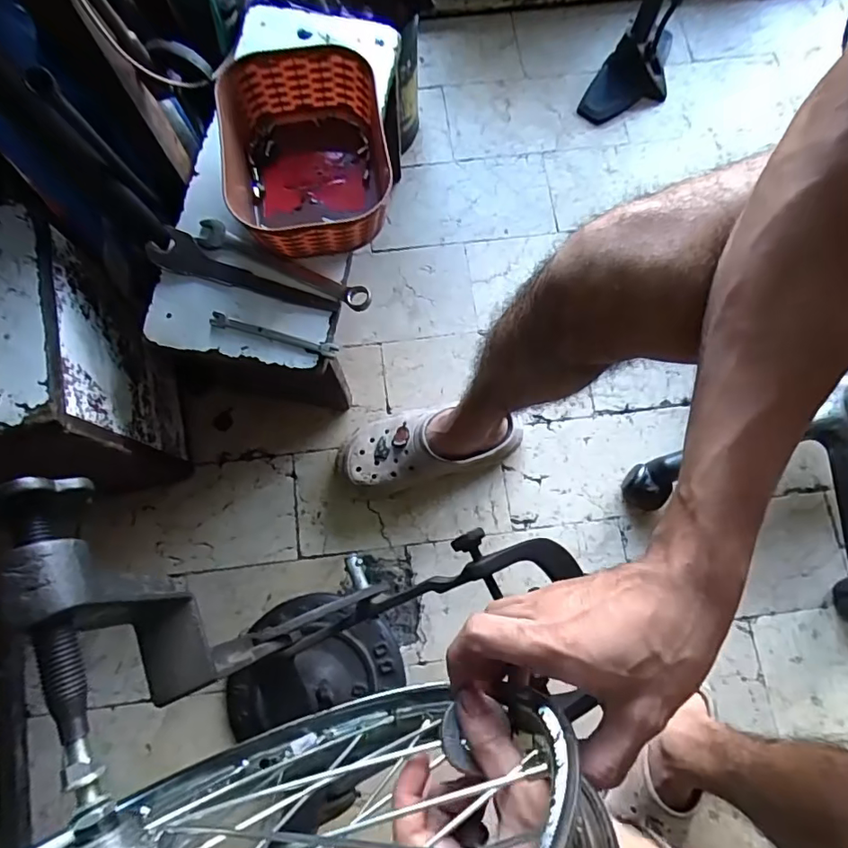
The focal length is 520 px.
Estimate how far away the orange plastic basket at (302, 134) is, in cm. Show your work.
Edge pixels: (304, 47), (303, 258)
Actual span parallel to the image plane ≈ 22.3 cm
Span in the image = sqrt((304 - 303)^2 + (258 - 47)^2) = 211 px
Distance = focal length * actual span / span in the image = 520 * 22.3 / 211 = 55.0 cm
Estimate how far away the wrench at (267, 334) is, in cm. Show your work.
Edge pixels: (211, 318), (336, 352)
Actual span parallel to the image plane ≈ 13.4 cm
Span in the image = sqrt((336 - 211)^2 + (352 - 318)^2) = 130 px
Distance = focal length * actual span / span in the image = 520 * 13.4 / 130 = 53.6 cm
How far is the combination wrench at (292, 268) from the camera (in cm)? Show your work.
Edge pixels: (200, 230), (371, 300)
Actual span parallel to the image plane ≈ 19.7 cm
Span in the image = sqrt((371 - 200)^2 + (300 - 230)^2) = 185 px
Distance = focal length * actual span / span in the image = 520 * 19.7 / 185 = 55.4 cm
